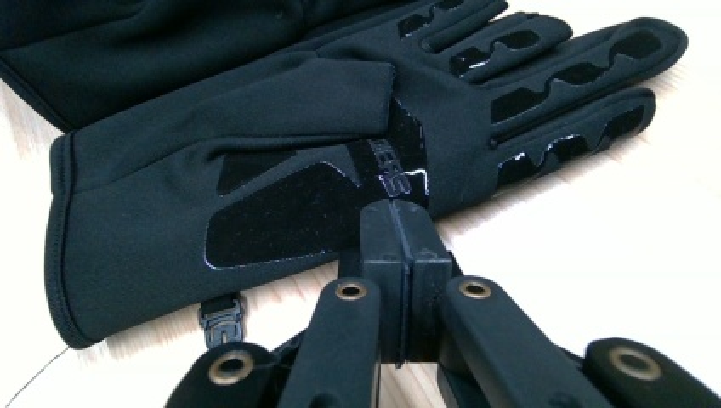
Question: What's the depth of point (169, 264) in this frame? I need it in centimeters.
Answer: 10.7 centimeters, roughly.

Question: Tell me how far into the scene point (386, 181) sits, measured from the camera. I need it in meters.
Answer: 0.111 meters, roughly.

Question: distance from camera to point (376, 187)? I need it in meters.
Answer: Its depth is about 0.110 meters.

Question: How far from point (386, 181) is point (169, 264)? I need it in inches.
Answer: That's roughly 2.7 inches.

